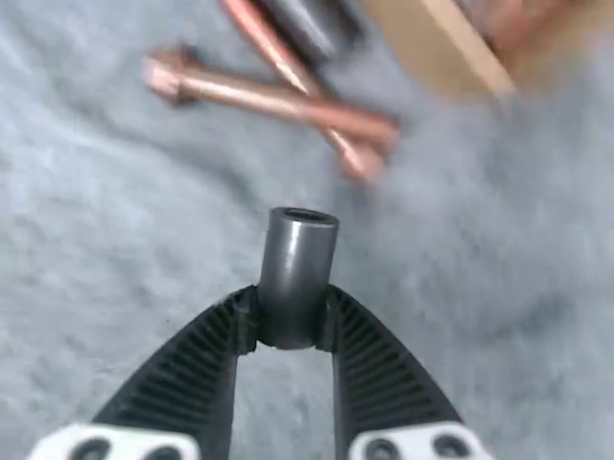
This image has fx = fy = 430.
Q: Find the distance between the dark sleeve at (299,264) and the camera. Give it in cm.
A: roughly 11.4 cm
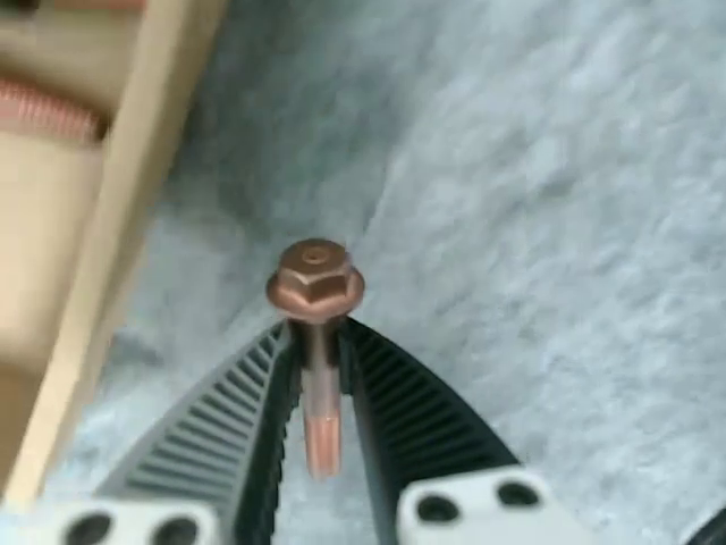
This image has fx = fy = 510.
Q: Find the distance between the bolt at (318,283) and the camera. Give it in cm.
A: roughly 10.4 cm
